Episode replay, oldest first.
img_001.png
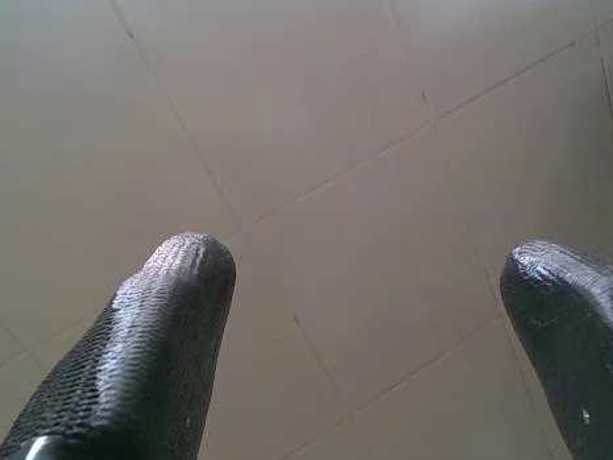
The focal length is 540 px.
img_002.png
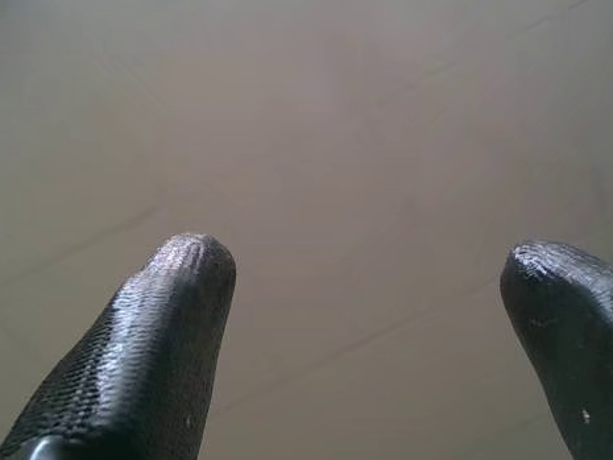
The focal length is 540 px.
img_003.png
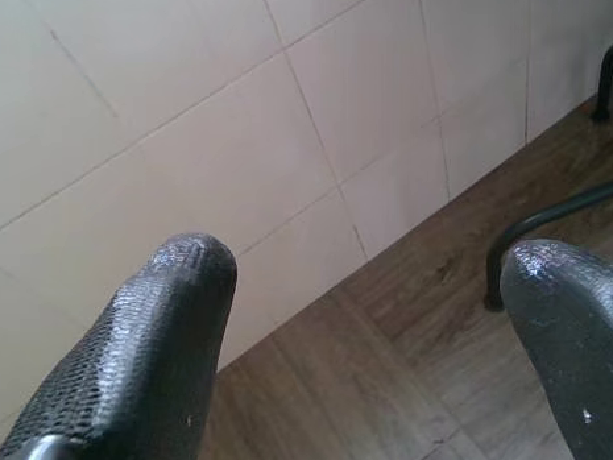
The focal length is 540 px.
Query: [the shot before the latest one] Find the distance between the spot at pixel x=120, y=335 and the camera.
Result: 68 millimetres
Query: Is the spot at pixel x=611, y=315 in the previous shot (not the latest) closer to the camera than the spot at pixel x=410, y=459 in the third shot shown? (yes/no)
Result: Yes
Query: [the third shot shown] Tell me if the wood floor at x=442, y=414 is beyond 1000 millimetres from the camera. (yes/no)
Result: No
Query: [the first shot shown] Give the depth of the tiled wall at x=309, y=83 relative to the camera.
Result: 426 millimetres
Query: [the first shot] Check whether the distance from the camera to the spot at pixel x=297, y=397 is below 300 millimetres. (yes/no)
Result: No
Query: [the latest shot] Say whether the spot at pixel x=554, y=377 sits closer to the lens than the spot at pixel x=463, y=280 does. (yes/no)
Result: Yes
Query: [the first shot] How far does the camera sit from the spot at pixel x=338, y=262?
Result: 493 millimetres
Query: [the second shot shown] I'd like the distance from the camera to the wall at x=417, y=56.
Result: 448 millimetres
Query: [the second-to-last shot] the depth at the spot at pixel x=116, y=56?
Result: 431 millimetres
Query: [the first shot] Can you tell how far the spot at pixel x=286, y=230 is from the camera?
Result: 466 millimetres
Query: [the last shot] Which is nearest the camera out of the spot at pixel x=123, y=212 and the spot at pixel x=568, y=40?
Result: The spot at pixel x=123, y=212
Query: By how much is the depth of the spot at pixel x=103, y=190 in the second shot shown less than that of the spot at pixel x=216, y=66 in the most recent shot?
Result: 75 millimetres
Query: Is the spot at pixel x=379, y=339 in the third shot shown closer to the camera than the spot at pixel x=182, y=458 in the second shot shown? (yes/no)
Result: No
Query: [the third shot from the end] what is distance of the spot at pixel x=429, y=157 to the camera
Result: 482 millimetres
